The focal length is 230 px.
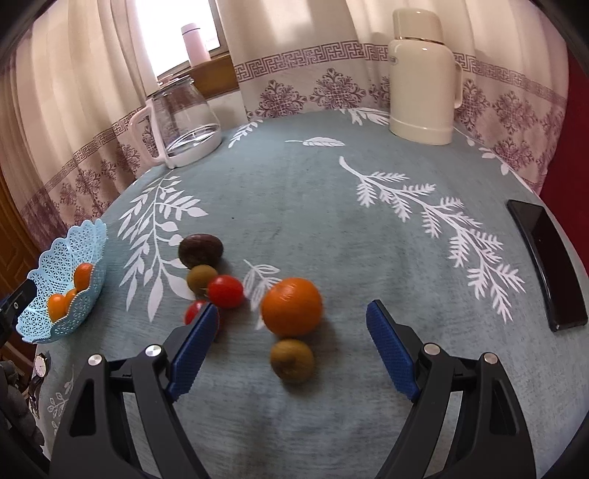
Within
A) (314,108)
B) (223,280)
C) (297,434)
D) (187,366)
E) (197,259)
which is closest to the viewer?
(187,366)

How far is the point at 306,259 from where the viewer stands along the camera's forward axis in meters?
0.190

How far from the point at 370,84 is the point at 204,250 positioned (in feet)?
1.829

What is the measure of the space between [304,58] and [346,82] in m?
0.125

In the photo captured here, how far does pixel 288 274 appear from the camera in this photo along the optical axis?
0.183m

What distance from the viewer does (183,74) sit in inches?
19.10

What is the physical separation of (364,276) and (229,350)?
4.49 inches

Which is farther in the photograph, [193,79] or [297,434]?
[193,79]

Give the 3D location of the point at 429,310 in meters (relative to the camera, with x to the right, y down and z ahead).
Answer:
(0.096, 0.047, 0.133)

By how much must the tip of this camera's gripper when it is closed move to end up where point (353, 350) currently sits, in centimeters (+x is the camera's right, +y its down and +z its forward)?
(3.8, 3.2, 0.1)

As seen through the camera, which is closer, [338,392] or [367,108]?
[338,392]

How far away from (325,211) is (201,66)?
620 millimetres

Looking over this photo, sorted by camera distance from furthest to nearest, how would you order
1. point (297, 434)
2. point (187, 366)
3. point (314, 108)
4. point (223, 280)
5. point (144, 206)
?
point (314, 108), point (144, 206), point (223, 280), point (297, 434), point (187, 366)

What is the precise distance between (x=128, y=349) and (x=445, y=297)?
26.8 centimetres

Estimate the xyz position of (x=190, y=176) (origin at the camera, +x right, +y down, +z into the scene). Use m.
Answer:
(-0.184, -0.120, 0.367)

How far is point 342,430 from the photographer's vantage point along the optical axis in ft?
0.301

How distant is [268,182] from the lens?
0.945 ft

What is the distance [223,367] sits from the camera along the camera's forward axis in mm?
135

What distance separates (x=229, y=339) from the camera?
5.93 inches

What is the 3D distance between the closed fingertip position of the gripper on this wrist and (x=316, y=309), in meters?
0.014

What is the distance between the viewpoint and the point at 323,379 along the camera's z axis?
4.71 inches

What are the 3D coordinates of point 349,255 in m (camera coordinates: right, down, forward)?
(0.048, 0.010, 0.184)

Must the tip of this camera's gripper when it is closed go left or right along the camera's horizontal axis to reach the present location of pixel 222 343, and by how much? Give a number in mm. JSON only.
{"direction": "left", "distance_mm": 53}

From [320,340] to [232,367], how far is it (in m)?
0.063

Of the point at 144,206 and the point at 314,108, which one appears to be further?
the point at 314,108

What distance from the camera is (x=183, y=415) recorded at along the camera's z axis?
0.107 m

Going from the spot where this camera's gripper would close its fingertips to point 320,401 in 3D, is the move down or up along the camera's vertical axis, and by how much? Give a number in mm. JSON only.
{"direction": "down", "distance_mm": 57}
